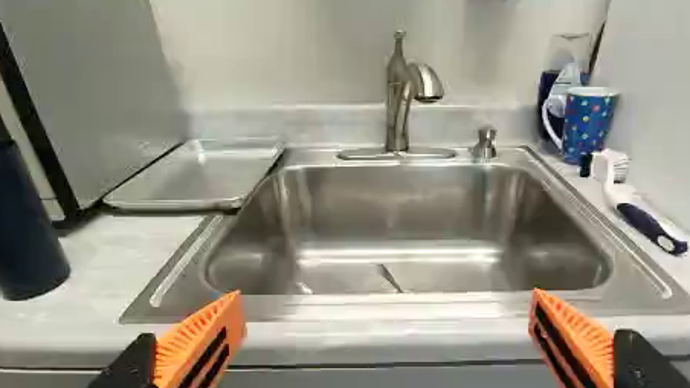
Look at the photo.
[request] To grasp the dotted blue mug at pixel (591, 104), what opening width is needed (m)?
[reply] 0.077 m.
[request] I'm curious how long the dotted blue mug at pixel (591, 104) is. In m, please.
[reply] 0.146 m.
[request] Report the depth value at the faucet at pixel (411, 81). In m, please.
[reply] 0.589 m.
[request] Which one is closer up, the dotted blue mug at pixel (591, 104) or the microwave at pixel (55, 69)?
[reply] The microwave.
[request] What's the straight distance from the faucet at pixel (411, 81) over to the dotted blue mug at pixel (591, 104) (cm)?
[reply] 34.8 cm.
